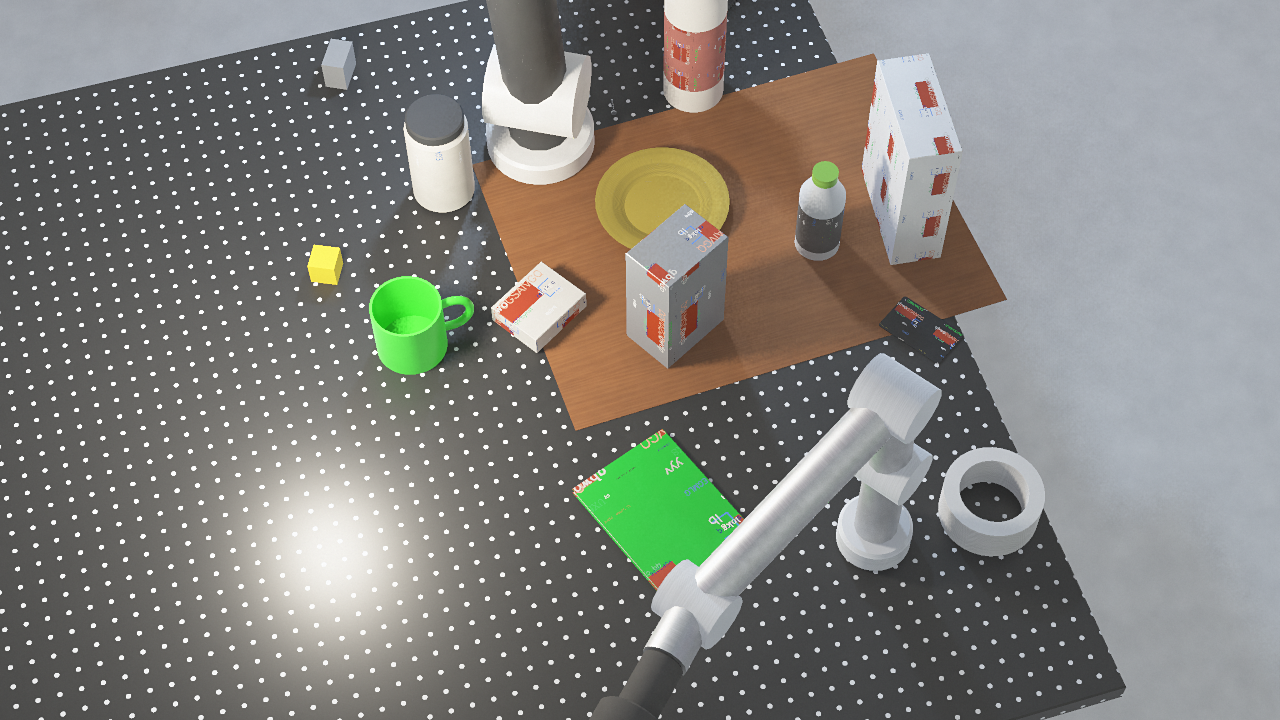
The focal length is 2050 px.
Q1. Under 6 feet from the camera, the card @ [921, 329]? (yes/no)
A1. no

Q2. Let me know the depth of the cube @ [325, 264]. Answer in feet. Round it.
A2. roughly 8 feet

Q3. Can you estimate how far the cube @ [325, 264] is from the card @ [921, 329] (feet)? Round it.
A3. roughly 2 feet

Q4. Distance from camera to pixel [587, 117]: does it exceed 3.4 feet? (yes/no)
A4. yes

Q5. distance from camera to the box @ [539, 307] (feet)? Round it.
A5. roughly 8 feet

